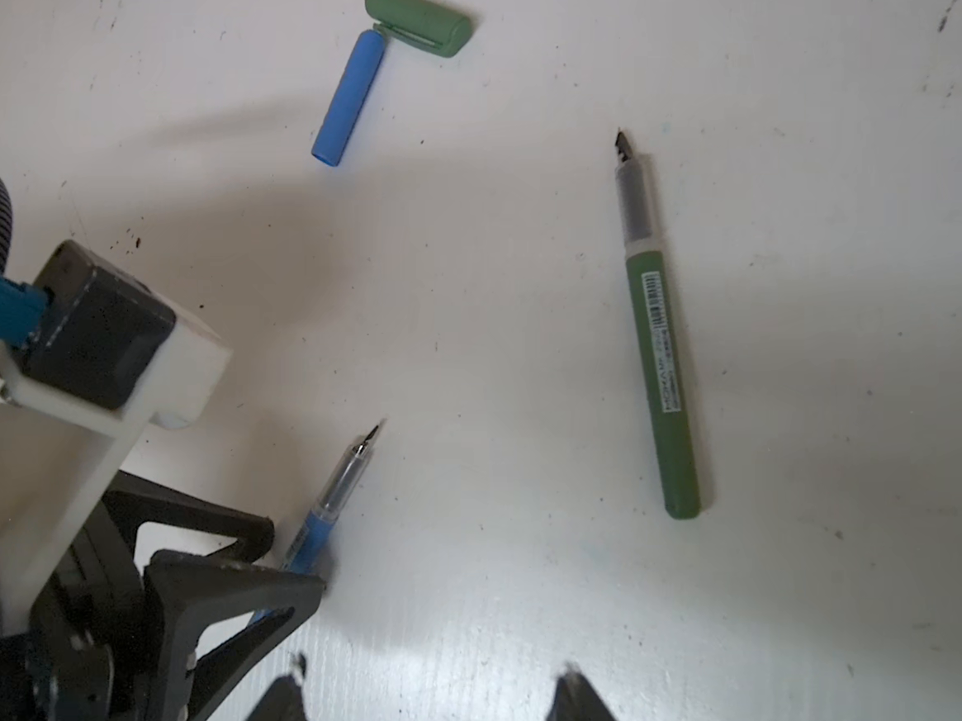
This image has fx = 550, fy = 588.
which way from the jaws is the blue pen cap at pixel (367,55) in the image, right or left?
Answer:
left
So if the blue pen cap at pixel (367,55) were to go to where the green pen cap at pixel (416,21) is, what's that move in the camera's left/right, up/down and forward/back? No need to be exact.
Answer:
2 centimetres to the right, then 1 centimetre up, then 1 centimetre back
